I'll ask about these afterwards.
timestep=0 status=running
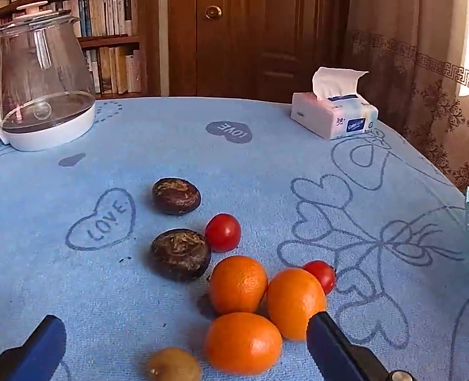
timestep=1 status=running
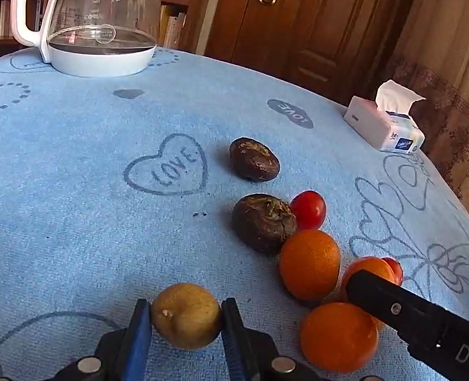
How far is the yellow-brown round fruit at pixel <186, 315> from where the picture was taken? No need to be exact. 0.10 metres
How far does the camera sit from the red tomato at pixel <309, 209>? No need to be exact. 0.20 metres
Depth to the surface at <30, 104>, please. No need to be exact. 0.23 metres
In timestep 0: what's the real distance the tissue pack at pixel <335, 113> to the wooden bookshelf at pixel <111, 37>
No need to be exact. 1.05 metres
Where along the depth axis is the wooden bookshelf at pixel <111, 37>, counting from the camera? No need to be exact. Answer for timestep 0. 1.07 metres
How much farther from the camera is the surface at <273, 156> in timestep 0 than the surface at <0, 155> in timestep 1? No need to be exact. 0.20 metres
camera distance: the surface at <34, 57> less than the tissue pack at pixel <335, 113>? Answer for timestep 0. Yes
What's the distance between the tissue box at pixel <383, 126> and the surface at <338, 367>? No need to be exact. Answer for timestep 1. 0.38 metres
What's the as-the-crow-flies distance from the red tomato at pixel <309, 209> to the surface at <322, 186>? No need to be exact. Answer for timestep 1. 0.08 metres
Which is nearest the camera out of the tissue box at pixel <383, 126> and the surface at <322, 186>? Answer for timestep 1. The surface at <322, 186>
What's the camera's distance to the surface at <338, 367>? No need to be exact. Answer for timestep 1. 0.12 metres
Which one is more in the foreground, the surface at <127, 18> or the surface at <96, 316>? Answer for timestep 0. The surface at <96, 316>
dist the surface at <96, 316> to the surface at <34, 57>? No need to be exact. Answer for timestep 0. 0.34 metres
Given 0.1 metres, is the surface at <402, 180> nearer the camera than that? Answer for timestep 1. No
